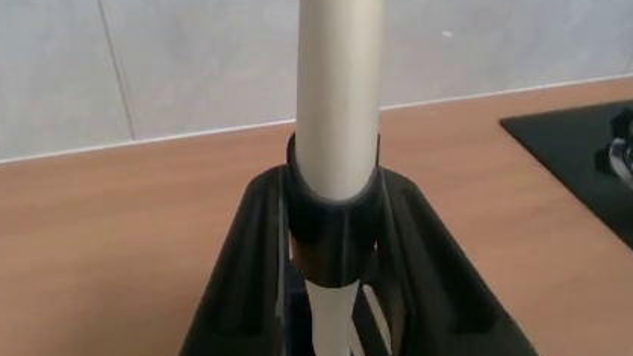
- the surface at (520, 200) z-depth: 24.8 in.
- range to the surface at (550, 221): 23.6 in.
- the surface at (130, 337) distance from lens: 16.7 in.
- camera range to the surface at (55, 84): 24.3 in.
